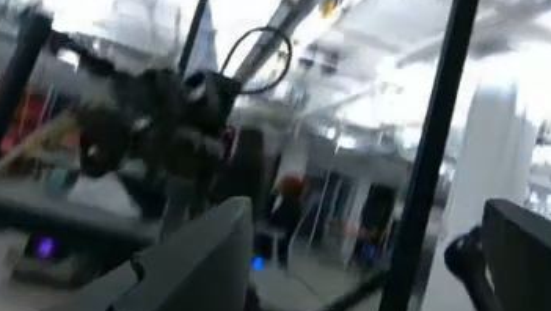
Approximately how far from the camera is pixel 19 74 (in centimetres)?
103.2

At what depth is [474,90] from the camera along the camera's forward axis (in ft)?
12.97

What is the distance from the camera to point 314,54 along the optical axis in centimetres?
485.8

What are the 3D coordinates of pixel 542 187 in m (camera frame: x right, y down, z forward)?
(2.489, 0.302, 4.538)

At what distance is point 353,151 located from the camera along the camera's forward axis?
4764mm

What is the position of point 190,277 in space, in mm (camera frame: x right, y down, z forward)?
(-11, 16, 71)

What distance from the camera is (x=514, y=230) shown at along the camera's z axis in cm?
8.7

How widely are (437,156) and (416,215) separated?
101 millimetres

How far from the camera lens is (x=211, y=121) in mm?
591

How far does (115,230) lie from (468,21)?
715 millimetres

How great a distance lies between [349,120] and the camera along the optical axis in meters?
4.79

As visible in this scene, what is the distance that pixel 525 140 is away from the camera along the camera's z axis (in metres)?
3.91

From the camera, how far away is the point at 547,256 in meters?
0.08

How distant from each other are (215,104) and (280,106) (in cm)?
421.9

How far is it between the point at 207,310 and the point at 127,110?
531 millimetres

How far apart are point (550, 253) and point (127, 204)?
3.638ft

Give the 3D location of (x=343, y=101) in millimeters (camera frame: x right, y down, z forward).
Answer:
(651, -520, 4808)
